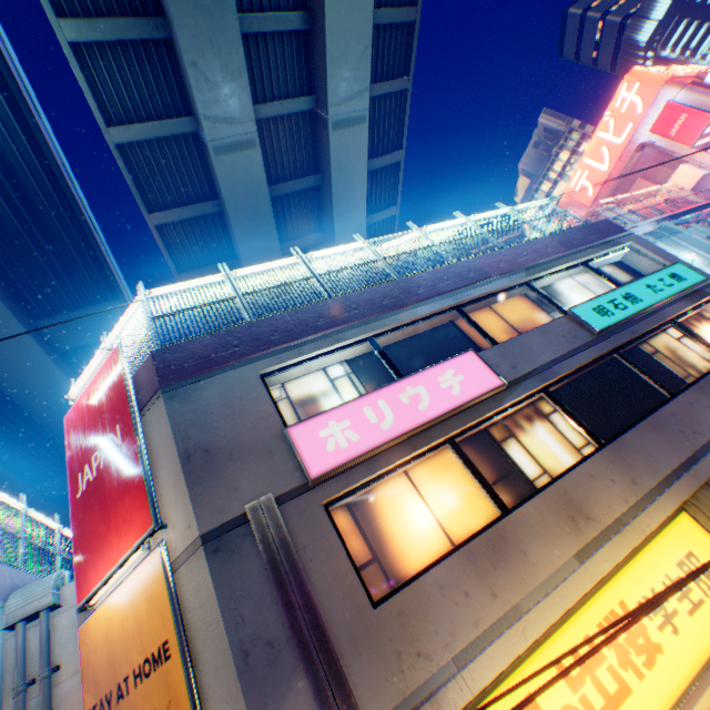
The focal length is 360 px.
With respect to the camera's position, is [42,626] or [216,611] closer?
[216,611]

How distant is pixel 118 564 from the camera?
593 centimetres

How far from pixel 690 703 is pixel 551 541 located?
238 centimetres

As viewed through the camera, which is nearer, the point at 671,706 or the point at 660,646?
the point at 671,706

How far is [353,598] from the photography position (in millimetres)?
4969

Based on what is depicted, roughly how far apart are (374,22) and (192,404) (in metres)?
18.0

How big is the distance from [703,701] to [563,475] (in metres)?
3.15

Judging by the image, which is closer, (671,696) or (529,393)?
(671,696)

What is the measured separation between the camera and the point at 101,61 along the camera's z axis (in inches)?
490

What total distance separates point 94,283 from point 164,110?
9721 millimetres

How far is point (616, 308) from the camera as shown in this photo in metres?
9.82

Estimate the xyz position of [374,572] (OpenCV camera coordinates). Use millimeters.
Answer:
(314, 3521, 5734)

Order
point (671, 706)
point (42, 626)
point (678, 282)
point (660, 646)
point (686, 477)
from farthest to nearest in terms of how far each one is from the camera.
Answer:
point (678, 282) → point (42, 626) → point (686, 477) → point (660, 646) → point (671, 706)

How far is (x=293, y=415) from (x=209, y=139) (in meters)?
12.8

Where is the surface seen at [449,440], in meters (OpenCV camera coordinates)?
(1.84, 1.66, 6.87)

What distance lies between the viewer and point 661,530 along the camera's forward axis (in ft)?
20.0

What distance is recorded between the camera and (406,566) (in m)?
5.84

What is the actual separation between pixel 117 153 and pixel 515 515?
18282 mm

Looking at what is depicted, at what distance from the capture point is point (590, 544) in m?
5.73

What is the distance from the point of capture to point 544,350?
8.60m

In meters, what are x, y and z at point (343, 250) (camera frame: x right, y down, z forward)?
(-0.35, -3.18, 10.78)

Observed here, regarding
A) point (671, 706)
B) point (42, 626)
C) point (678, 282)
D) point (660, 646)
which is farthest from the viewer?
point (678, 282)

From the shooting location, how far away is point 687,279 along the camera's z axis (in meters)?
11.2
